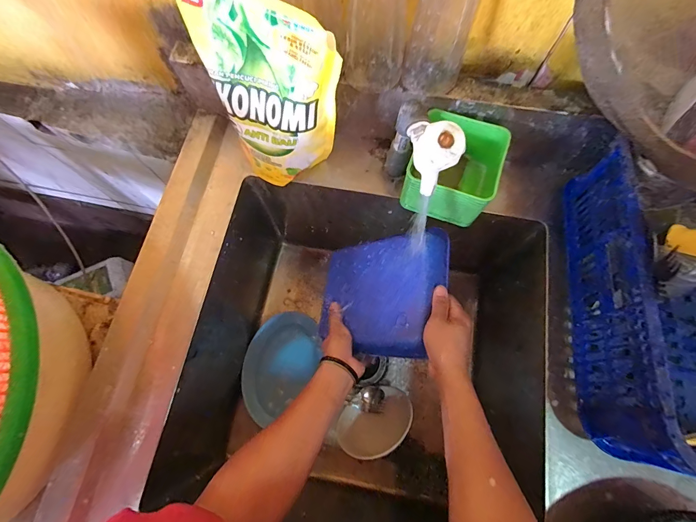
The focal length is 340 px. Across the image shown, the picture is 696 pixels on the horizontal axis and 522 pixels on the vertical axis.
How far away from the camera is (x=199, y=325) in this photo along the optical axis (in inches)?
19.96

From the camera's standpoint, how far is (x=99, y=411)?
1.462 feet

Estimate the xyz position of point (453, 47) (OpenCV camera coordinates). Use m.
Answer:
(0.128, -0.259, 0.413)

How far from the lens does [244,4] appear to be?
34.1 cm

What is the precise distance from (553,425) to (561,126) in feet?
1.338

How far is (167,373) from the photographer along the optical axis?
47.0cm

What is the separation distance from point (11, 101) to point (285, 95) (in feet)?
2.490

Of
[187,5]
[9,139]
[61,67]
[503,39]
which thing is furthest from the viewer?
[9,139]

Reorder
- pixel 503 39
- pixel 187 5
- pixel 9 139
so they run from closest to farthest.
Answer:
1. pixel 187 5
2. pixel 503 39
3. pixel 9 139

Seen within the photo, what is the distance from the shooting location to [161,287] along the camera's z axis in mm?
510

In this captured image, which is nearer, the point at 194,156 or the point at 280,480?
the point at 280,480

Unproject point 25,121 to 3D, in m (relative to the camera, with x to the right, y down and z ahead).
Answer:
(-0.697, -0.301, 0.736)

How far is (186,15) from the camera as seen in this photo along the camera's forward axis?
37.7cm

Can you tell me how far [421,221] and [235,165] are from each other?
333mm

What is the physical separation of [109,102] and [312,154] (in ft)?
1.691

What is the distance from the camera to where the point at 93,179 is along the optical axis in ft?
3.095

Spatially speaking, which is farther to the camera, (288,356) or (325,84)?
(288,356)

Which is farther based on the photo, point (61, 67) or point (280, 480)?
point (61, 67)

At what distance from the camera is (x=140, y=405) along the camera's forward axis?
0.456 meters

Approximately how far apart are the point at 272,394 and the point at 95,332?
338mm

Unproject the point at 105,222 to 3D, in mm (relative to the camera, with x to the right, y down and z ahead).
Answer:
(-895, -140, 1258)

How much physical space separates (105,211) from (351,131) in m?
1.111

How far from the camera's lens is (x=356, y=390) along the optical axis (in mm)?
742
